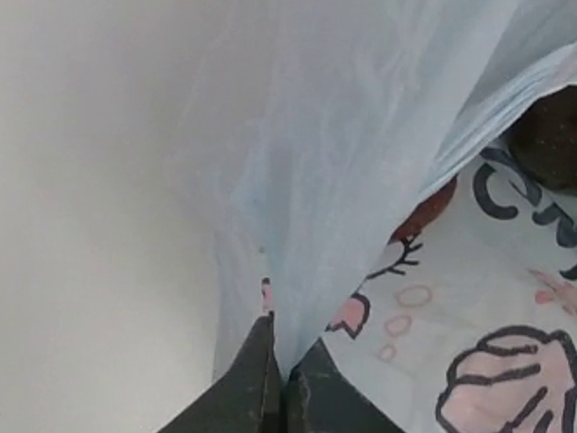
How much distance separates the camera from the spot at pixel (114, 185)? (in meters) 0.329 meters.
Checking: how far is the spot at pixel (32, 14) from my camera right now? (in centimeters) 33.2 centimeters.
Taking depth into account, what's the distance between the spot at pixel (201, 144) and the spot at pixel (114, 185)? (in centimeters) 5.5 centimeters.
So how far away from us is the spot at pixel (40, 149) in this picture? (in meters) 0.338 meters.
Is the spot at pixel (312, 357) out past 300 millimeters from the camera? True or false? False.
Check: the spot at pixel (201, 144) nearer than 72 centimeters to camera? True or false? True.
